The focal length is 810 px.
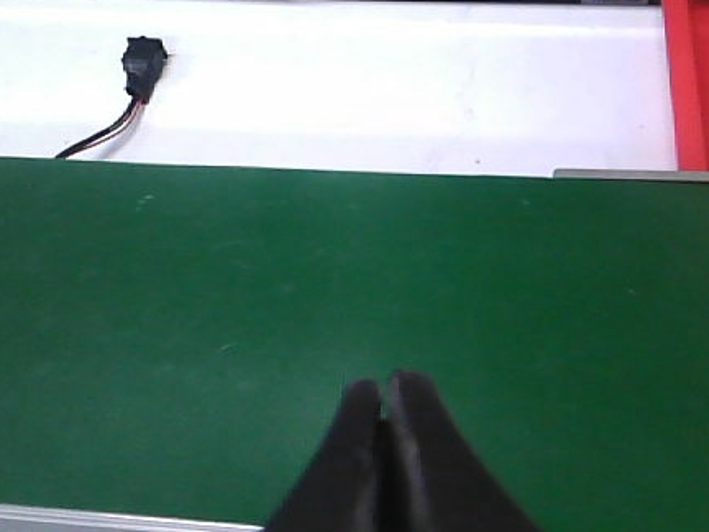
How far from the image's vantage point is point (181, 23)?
495mm

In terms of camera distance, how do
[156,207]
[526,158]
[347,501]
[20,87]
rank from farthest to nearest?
[20,87], [526,158], [156,207], [347,501]

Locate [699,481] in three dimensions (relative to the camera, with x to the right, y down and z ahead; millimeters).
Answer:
(114, 71, 270)

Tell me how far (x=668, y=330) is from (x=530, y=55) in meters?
0.215

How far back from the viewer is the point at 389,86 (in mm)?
455

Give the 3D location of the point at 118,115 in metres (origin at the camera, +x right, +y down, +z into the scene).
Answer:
(-0.135, -0.086, 0.465)

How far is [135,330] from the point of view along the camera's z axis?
31.9 cm

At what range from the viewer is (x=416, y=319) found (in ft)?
1.012

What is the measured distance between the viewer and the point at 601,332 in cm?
29.8

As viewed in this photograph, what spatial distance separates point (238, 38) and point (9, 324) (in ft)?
0.768

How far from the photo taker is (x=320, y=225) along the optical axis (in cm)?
33.2

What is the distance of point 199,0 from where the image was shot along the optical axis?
0.503m

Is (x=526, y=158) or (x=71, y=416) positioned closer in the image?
(x=71, y=416)

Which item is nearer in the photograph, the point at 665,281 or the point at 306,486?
the point at 306,486

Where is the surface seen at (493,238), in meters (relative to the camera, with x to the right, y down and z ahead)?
(0.055, -0.011, 0.321)

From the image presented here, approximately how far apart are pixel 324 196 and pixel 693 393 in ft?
0.526

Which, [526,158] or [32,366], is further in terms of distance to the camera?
[526,158]

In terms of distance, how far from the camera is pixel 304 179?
343 millimetres

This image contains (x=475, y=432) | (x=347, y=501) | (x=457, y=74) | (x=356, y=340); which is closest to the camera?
(x=347, y=501)

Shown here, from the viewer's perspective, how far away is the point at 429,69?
457mm

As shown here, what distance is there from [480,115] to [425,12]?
8.5cm

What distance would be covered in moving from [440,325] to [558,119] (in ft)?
0.585

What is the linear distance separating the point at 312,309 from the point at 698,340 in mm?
143
